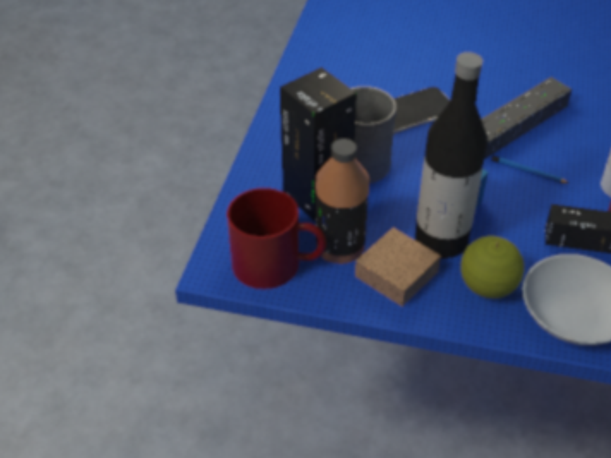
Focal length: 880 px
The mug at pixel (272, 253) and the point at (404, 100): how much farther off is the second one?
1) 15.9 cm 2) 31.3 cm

2

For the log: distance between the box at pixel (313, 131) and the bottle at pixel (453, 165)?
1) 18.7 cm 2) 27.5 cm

1

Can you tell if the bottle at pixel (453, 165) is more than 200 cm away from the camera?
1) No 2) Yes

1

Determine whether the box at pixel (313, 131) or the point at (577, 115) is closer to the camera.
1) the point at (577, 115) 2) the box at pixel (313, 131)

2

